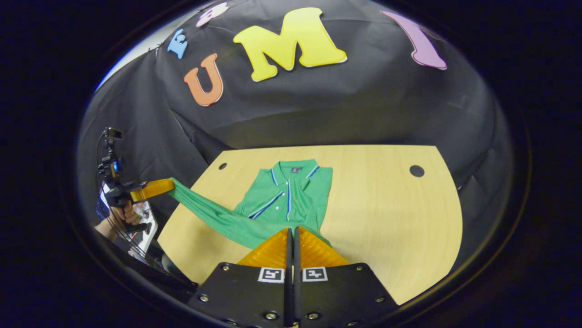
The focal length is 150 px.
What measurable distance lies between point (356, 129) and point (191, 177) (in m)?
1.034

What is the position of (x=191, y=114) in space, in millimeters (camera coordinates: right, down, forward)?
(-593, -361, 658)

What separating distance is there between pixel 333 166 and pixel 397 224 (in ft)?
0.980

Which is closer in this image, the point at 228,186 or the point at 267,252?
the point at 267,252

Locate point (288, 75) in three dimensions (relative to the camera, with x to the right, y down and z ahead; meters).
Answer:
(-0.011, -0.346, 0.396)

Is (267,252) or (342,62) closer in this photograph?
(267,252)

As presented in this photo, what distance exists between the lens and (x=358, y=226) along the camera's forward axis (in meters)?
0.303

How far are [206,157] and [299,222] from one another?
916 mm

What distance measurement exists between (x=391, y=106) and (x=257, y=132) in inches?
22.13

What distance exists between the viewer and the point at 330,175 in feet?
1.482

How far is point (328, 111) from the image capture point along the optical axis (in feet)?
1.520

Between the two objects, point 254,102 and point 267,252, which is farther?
point 254,102

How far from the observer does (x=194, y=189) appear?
628 millimetres

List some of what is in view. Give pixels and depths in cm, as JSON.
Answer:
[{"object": "table", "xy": [391, 218], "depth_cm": 28.3}, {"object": "shirt", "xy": [286, 197], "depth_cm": 43.1}]

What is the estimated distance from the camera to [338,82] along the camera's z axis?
0.364m

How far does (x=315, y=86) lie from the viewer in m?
0.401

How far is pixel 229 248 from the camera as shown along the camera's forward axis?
1.113 ft

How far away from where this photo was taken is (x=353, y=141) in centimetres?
53.3
